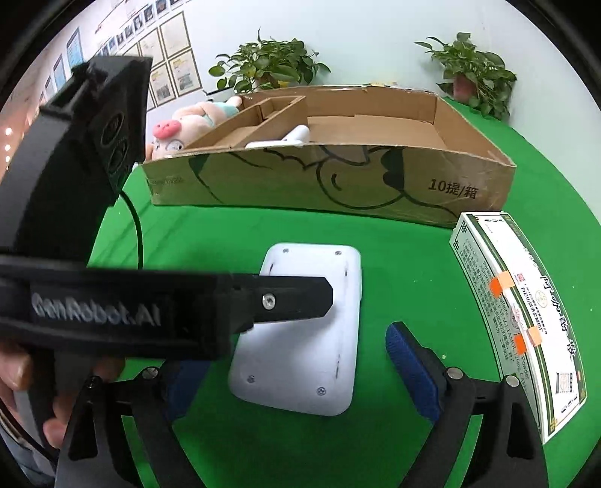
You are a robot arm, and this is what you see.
What distance separates the plush pig @ (177, 128) from the cardboard box @ (338, 184)? A rough figure will do.
Answer:
Approx. 21 cm
I'd like to know the distance between pixel (266, 219) and pixel (121, 259). A rough figure will do.
Answer:
Approx. 19 cm
distance camera the plush pig @ (177, 128)
A rough figure will do.
Answer:
Approx. 22 cm
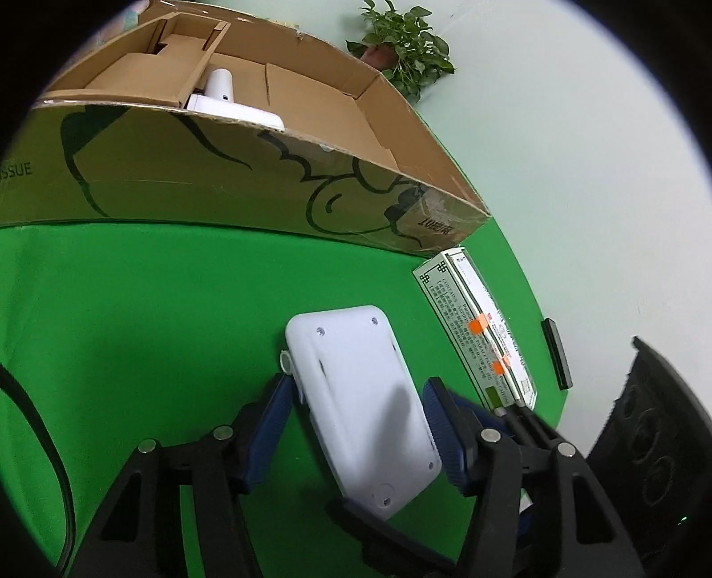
What distance separates pixel (496, 175) from the green cloth @ (134, 311)? A rough figure will do.
Answer:
Approx. 84 cm
I'd like to know the distance between pixel (475, 334) and pixel (326, 540). A rough figure will do.
Answer:
Approx. 19 cm
distance camera the green cloth @ (134, 311)
A rough figure will do.
Answer:
Approx. 9 cm
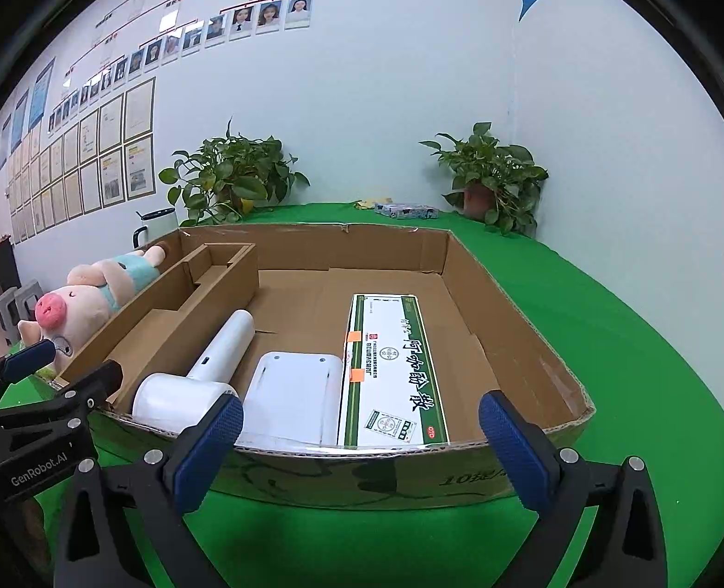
What distance separates the shallow cardboard box @ (535, 361) from the green-and-white medicine box @ (392, 370)? A rough figure will do.
Answer:
Approx. 10 cm
I'd like to know the distance between pixel (527, 154) and pixel (180, 107). A rough figure will do.
Answer:
Approx. 146 cm
distance camera the shallow cardboard box @ (535, 361)
A rough figure will do.
Answer:
Approx. 17 cm
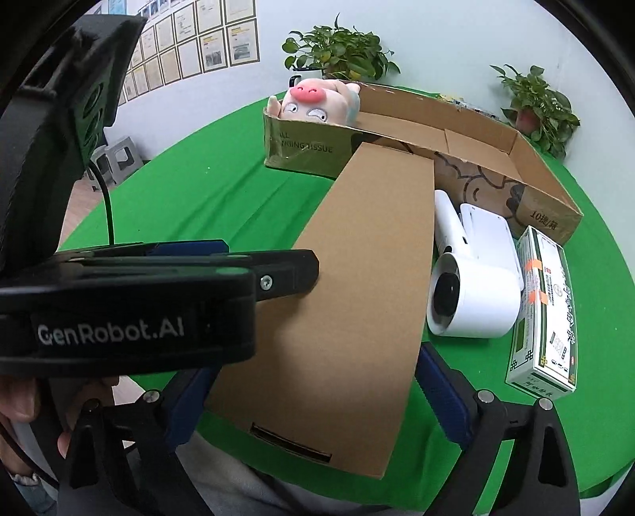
What distance separates the long brown cardboard box @ (349, 302) from pixel (161, 195)? A rough figure will do.
Answer:
Approx. 38 cm
I'd like to know the distance between pixel (404, 362) and pixel (289, 349). A rough figure will do.
Answer:
Approx. 6 cm
distance camera the long brown cardboard box @ (349, 302)
A rough figure will do.
Answer:
Approx. 13 cm
